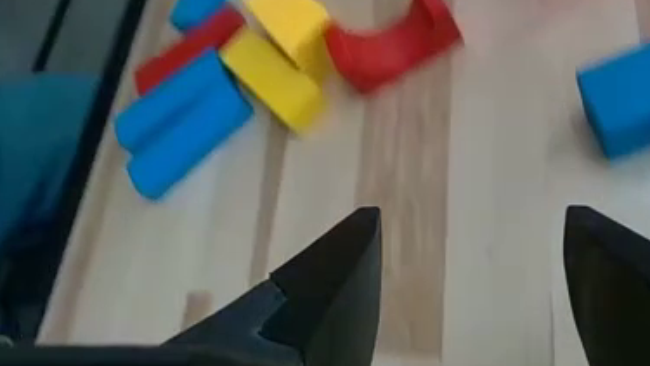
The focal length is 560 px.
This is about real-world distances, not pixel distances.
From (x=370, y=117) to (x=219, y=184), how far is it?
9.1cm

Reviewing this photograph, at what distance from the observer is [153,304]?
0.997 feet

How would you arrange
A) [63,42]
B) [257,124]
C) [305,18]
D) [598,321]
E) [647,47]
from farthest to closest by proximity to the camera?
[63,42], [257,124], [305,18], [647,47], [598,321]

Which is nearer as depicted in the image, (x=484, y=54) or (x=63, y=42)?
(x=484, y=54)

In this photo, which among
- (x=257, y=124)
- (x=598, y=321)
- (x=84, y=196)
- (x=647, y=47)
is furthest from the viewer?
(x=84, y=196)

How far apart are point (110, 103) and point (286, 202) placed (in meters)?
0.17

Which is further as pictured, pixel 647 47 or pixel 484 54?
pixel 484 54

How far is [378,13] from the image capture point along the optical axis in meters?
0.30

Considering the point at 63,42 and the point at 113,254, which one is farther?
the point at 63,42

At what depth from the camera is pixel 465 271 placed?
0.23 metres

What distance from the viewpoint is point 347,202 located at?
0.27 m

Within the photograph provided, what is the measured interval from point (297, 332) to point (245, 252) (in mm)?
226

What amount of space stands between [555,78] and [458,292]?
104mm

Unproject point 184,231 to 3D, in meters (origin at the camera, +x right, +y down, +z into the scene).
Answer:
(-0.072, 0.025, 0.313)

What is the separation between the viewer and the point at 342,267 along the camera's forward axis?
0.08 metres

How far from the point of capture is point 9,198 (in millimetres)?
726

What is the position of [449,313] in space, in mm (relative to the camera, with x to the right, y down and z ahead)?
(50, 52, 224)

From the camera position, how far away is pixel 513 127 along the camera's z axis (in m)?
0.24

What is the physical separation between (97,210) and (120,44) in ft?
0.42

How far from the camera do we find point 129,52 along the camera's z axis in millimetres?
402

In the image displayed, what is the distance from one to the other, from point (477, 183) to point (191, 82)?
0.18m

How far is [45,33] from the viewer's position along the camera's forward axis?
2.25 metres

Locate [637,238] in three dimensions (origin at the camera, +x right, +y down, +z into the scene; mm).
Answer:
(49, 9, 82)
